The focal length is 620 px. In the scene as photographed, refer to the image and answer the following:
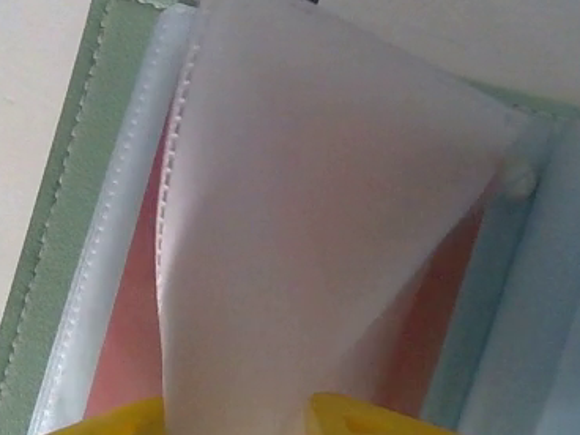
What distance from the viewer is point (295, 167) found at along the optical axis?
0.104 metres

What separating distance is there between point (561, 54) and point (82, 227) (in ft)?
0.300

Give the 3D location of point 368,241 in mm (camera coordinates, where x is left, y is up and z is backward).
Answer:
(-12, -4, -104)

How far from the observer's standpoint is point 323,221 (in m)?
0.104

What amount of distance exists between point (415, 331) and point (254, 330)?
1.08 inches

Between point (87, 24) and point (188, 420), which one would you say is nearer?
point (188, 420)

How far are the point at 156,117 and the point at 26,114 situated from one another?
1.16 inches

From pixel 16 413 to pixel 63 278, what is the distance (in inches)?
1.17

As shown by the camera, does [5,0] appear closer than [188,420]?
No

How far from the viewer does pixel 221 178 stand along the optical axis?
0.337ft

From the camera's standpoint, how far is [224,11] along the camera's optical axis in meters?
0.110

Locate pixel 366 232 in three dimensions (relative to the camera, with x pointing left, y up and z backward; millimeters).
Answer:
(-12, -2, -104)

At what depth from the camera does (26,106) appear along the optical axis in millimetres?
120

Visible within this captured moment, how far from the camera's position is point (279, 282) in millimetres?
103

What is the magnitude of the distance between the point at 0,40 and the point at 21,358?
0.064m

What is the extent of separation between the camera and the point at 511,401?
4.07 inches

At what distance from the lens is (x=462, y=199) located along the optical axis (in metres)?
0.103

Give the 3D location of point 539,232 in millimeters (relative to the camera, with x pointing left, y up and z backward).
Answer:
(-39, -2, -102)

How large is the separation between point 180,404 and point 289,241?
31mm

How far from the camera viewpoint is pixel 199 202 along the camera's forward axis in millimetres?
103
